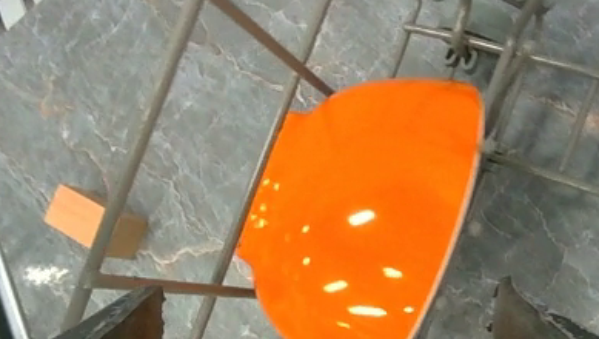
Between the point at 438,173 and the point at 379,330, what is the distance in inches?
1.95

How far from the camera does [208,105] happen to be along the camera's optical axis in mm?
386

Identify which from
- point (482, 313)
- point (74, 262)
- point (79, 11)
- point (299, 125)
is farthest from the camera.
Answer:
point (79, 11)

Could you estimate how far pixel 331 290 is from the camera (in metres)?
0.203

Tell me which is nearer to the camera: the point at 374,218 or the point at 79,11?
the point at 374,218

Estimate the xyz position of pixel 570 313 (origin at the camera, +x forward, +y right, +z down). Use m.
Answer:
(0.283, 0.120, 0.063)

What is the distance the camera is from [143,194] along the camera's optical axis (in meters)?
0.392

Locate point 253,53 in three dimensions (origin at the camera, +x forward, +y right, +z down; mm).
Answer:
(380, -25, -64)

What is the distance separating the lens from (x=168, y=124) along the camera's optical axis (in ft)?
1.297

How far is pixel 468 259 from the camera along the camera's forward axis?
12.06 inches

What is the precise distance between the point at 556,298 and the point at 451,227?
0.431 ft

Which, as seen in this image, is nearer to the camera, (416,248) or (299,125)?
(416,248)

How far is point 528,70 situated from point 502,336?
20.7cm

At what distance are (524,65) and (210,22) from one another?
18.2 cm

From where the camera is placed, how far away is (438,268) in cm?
18.4

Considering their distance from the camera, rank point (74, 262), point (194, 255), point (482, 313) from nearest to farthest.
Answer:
point (482, 313)
point (194, 255)
point (74, 262)

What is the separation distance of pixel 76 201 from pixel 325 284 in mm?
222

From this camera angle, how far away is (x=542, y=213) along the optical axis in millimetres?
297

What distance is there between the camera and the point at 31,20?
18.13 inches

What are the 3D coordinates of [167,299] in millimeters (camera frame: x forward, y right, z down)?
(370, -73, 73)

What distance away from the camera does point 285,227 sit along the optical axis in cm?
21.2

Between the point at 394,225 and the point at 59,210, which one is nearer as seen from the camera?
the point at 394,225

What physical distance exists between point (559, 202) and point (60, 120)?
304 mm
